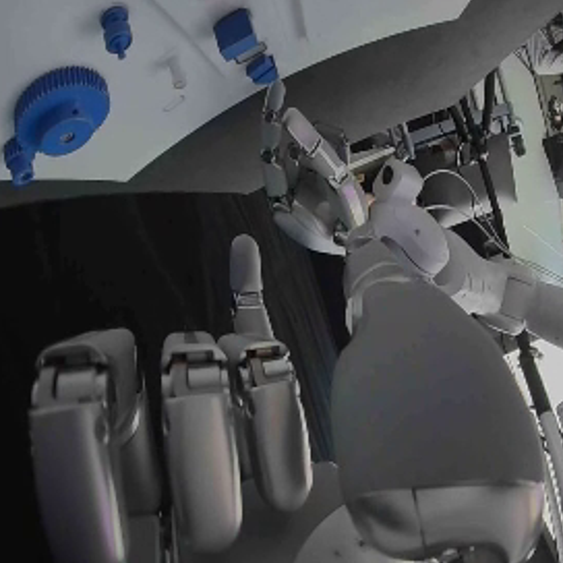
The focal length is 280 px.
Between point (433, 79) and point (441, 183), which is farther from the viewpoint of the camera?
point (441, 183)

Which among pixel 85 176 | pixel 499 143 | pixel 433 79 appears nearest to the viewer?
pixel 85 176

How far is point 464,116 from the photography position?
2.288 feet

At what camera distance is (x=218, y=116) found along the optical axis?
27.2 cm

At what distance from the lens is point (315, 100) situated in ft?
1.109

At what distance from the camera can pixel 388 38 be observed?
0.755ft

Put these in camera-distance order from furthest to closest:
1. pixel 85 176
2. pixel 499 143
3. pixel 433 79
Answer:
pixel 499 143
pixel 433 79
pixel 85 176

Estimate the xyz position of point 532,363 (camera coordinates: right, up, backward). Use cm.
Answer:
(63.0, -15.8, -50.1)

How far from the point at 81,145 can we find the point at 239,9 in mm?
117

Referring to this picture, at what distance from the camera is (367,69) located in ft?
0.956

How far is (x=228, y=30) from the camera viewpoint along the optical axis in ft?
0.441

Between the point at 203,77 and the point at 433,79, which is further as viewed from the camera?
the point at 433,79

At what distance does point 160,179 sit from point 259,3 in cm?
26.4

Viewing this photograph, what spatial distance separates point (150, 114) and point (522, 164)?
3400mm

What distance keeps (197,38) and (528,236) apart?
11.530 feet

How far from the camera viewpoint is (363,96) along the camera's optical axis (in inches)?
14.80

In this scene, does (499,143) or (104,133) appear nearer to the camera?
(104,133)

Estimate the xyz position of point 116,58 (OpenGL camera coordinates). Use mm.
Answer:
(-98, 104, -130)

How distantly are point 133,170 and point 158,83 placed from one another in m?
0.130

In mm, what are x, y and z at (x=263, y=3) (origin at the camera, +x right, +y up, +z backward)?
(-14, 133, -136)

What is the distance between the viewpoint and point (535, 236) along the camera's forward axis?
7.384ft

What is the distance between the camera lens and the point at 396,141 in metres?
1.407

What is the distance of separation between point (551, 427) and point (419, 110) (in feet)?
2.182
